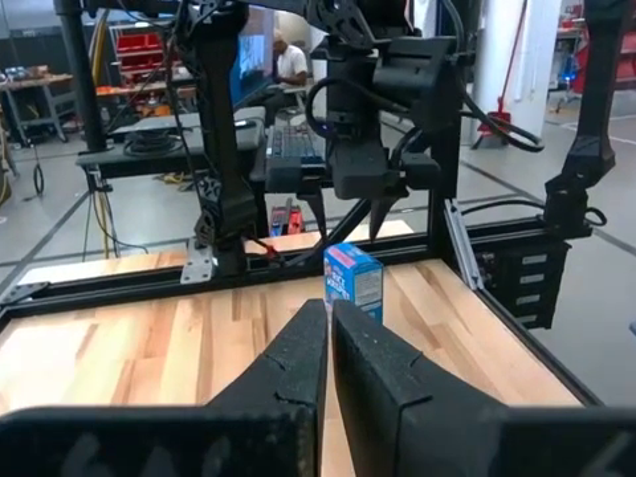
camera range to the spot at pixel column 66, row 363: 55.4 cm.
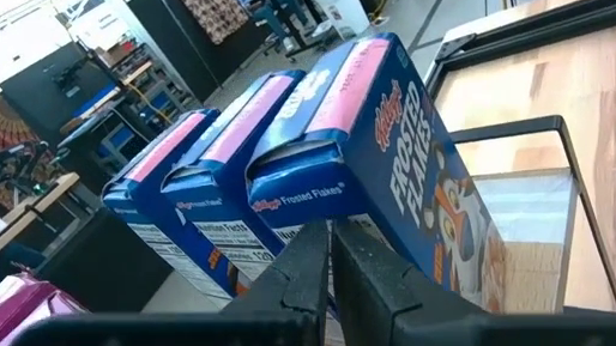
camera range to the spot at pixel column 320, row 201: 10.4 cm.
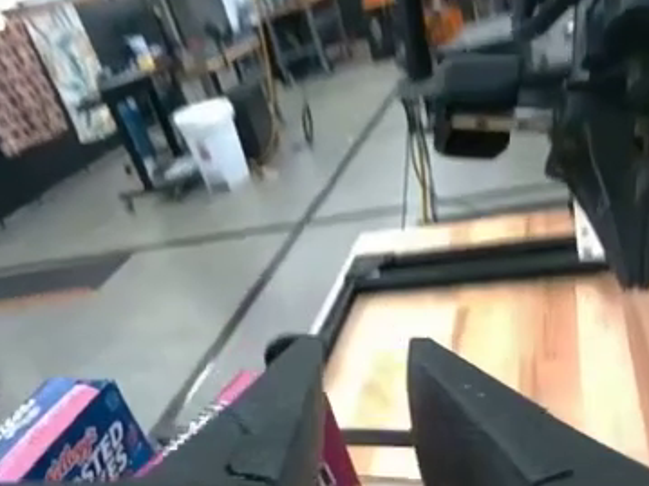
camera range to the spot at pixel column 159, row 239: 389.9 cm.
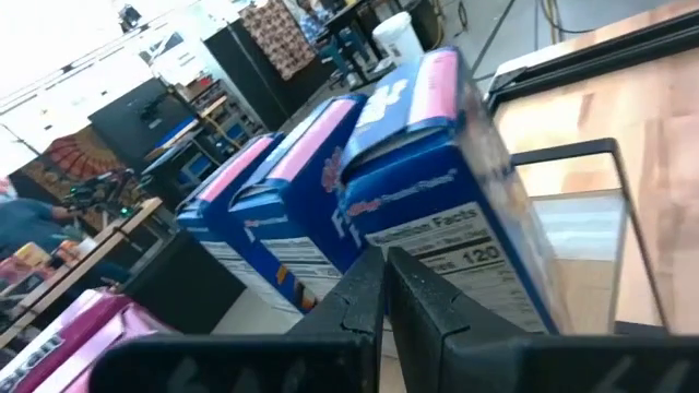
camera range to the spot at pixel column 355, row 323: 6.1 cm.
